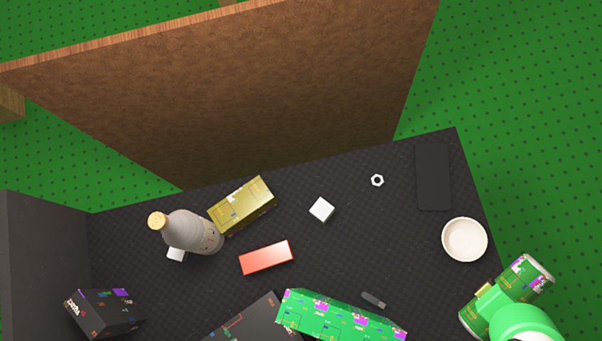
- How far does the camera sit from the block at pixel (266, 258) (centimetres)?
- Around 97.7 cm.
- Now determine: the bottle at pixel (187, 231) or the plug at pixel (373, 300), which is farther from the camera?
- The plug.
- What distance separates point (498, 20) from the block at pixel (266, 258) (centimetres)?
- Around 172.2 cm.
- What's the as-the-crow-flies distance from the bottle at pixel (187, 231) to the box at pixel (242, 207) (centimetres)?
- Around 17.0 cm.
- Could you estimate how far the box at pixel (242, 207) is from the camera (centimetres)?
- Around 97.3 cm.
